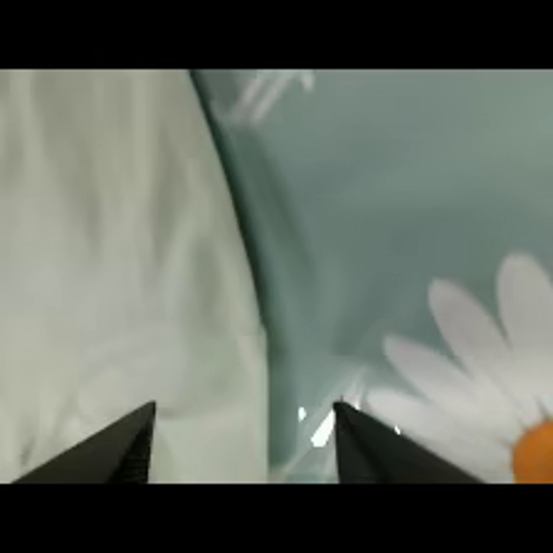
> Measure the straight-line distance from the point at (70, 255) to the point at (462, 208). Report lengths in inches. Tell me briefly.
The segment joining the point at (70, 255) and the point at (462, 208) has a length of 6.2in.
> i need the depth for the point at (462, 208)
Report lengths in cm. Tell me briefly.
In camera coordinates, the point at (462, 208) has a depth of 13.2cm.
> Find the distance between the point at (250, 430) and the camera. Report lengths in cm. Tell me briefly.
The point at (250, 430) is at a depth of 21.8cm.
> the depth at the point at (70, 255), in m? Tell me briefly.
In camera coordinates, the point at (70, 255) has a depth of 0.233m.
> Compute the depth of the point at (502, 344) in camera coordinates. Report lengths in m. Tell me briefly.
The point at (502, 344) appears at a camera distance of 0.141m.
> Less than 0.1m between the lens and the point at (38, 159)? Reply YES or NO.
NO
